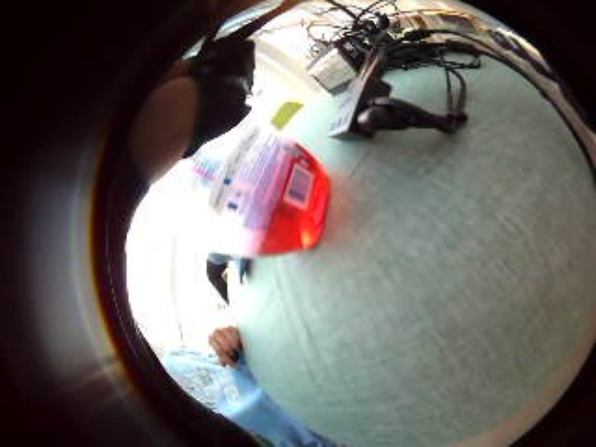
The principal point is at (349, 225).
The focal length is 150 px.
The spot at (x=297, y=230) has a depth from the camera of 10 cm.
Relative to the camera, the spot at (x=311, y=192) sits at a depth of 11 cm.
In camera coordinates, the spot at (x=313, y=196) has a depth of 11 cm.
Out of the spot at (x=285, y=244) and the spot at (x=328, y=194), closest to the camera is the spot at (x=285, y=244).
